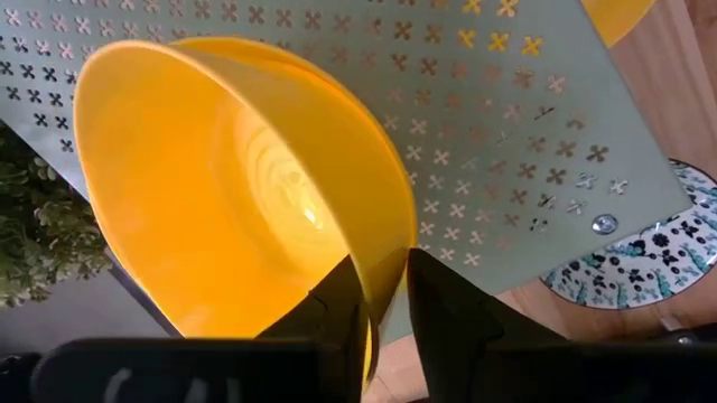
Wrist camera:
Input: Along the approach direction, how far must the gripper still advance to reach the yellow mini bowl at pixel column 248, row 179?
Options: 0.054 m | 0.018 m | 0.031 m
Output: 0.054 m
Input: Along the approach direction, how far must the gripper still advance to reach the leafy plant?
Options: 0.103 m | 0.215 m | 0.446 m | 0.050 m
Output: 0.103 m
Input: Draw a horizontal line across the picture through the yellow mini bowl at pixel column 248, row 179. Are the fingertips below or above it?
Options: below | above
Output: below
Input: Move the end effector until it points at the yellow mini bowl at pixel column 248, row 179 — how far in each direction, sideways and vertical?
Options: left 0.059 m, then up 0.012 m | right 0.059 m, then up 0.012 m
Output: left 0.059 m, then up 0.012 m
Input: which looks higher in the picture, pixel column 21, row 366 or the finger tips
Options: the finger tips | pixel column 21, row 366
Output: the finger tips
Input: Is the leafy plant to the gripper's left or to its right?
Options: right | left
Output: left
